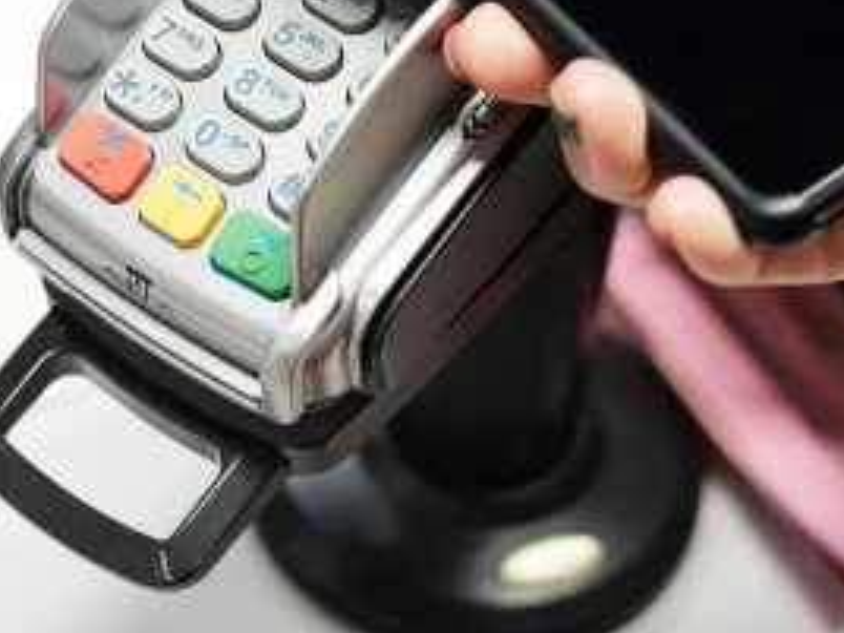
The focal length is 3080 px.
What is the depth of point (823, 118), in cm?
53.4
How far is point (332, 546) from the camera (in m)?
0.661
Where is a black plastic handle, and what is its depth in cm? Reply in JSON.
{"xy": [83, 518], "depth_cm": 57.2}
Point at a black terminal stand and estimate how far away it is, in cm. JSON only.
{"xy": [508, 477], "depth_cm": 65.9}
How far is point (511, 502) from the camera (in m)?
0.661
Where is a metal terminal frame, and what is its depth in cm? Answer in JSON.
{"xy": [354, 177], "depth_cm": 54.4}
